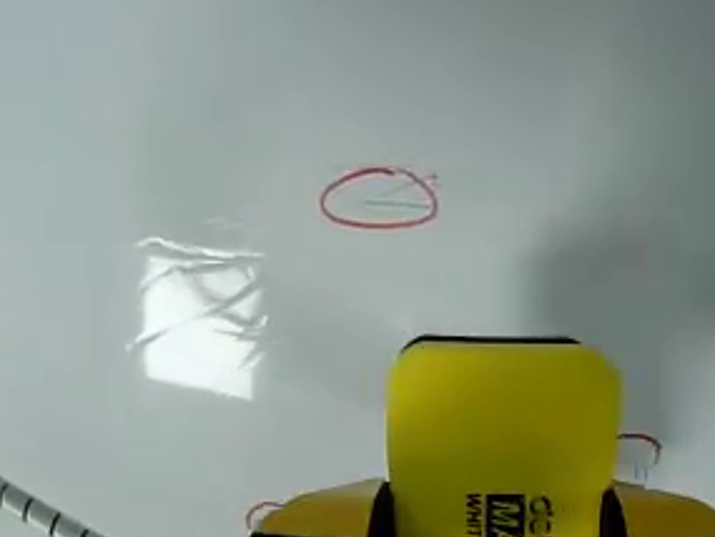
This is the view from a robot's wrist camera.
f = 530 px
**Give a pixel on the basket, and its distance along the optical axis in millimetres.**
no basket visible

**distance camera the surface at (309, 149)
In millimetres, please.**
202 millimetres

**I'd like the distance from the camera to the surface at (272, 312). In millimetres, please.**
212 millimetres

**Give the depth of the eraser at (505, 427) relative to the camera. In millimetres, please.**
92 millimetres

